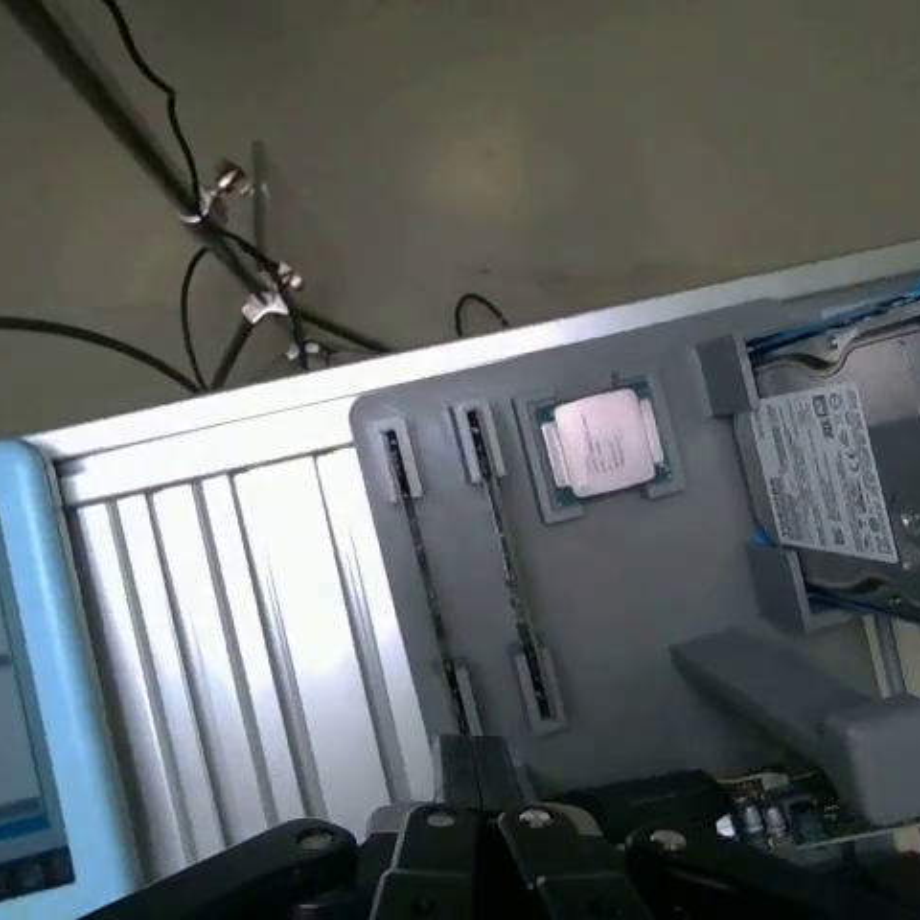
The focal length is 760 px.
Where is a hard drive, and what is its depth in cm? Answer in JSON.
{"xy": [871, 489], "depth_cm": 25.0}
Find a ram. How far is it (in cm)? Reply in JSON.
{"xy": [505, 564], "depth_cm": 33.5}
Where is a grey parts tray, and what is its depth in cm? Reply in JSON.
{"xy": [641, 597], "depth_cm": 34.0}
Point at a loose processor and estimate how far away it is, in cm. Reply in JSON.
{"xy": [602, 447], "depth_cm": 32.7}
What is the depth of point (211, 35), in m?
1.210
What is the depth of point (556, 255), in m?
1.214
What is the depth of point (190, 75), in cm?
120.6
